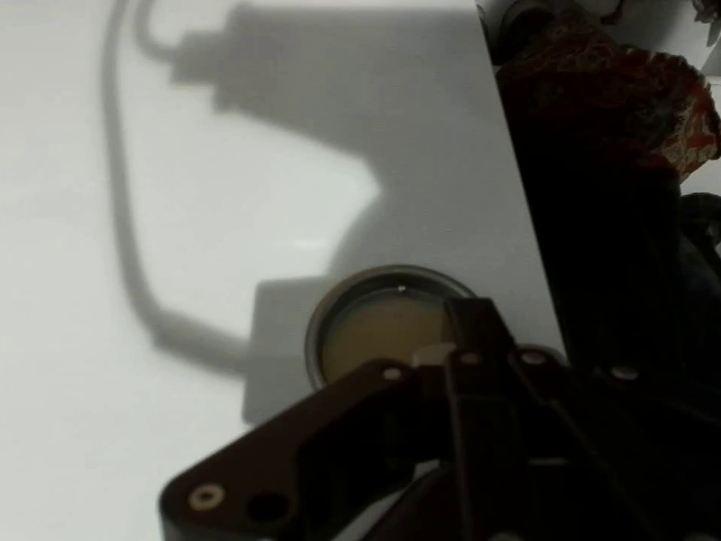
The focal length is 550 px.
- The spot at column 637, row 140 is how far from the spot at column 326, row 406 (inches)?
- 25.4 in
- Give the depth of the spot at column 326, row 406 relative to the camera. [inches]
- 4.2 in
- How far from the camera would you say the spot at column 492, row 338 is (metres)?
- 0.138 m
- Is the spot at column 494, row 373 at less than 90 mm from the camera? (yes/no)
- no
